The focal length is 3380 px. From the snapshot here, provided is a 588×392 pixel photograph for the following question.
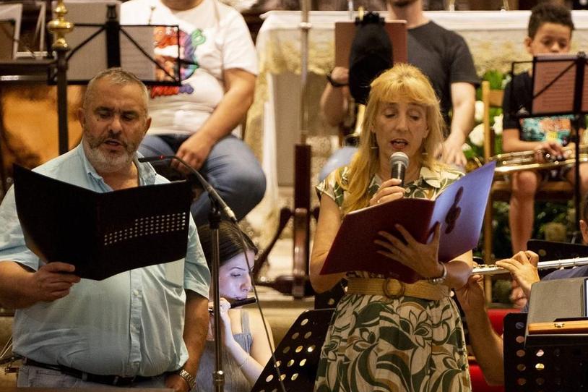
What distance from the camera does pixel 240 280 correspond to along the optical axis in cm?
1094

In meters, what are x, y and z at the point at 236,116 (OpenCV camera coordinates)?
(-0.24, -0.33, 14.30)

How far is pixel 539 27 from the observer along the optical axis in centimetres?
1559

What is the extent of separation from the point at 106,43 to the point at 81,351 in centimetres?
537

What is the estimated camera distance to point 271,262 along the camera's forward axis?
18.9m

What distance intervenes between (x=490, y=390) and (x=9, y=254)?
4240mm

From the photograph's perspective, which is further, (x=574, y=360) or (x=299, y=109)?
(x=299, y=109)

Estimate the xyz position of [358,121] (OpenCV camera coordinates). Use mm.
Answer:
(306, -354, 16001)

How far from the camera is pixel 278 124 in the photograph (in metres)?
17.5

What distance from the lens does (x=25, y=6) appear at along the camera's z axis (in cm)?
1812

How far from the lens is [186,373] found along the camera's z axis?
917cm

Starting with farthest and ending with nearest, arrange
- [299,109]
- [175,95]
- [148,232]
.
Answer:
[299,109] > [175,95] > [148,232]

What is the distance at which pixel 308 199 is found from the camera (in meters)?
14.5

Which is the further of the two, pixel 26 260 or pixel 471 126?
pixel 471 126

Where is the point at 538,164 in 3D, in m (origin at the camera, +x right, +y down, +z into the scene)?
(1.07, -0.14, 14.82)

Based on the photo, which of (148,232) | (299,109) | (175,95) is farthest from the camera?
(299,109)

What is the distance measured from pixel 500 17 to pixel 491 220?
255 cm

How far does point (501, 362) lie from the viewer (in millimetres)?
8943

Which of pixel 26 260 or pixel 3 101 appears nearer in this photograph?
pixel 26 260

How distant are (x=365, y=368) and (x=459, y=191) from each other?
69 cm

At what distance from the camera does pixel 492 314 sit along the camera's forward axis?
12.8 metres

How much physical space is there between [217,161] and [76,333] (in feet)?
18.1

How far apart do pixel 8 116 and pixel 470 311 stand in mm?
7420
